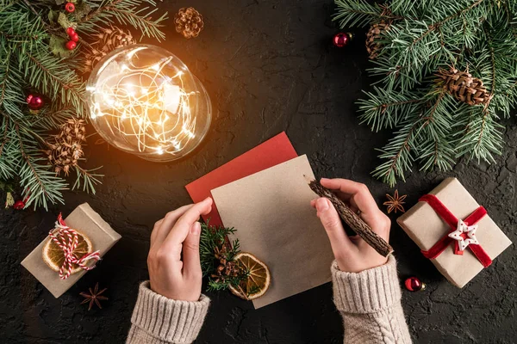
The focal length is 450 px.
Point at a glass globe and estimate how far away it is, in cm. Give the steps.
Position in the image: (148, 103)
Opposite edges: (95, 68), (202, 138)
Size in the image = √((202 − 95)² + (138 − 68)²) = 128 px
Real size ≈ 18.8 cm
Distance = focal length × real size ÷ size in the image = 450 × 18.8 ÷ 128 = 66.1 cm
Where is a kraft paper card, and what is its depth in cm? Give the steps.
Position in the image: (279, 226)
Opposite edges: (257, 173), (305, 290)
Size in the image = √((305 − 257)² + (290 − 173)²) = 126 px
Real size ≈ 19.6 cm
Distance = focal length × real size ÷ size in the image = 450 × 19.6 ÷ 126 = 70.0 cm
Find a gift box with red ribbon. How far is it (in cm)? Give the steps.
Position in the image: (454, 232)
Opposite edges: (420, 197), (488, 267)
Size in the image = √((488 − 420)² + (267 − 197)²) = 98 px
Real size ≈ 14.3 cm
Distance = focal length × real size ÷ size in the image = 450 × 14.3 ÷ 98 = 65.7 cm
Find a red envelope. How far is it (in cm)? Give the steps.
Position in the image: (241, 169)
Opposite edges: (192, 199), (289, 140)
Size in the image = √((289 − 192)² + (199 − 140)²) = 114 px
Real size ≈ 17.7 cm
Distance = focal length × real size ÷ size in the image = 450 × 17.7 ÷ 114 = 69.9 cm
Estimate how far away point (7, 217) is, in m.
0.724
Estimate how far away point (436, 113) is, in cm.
64.3
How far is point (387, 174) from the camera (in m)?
0.682
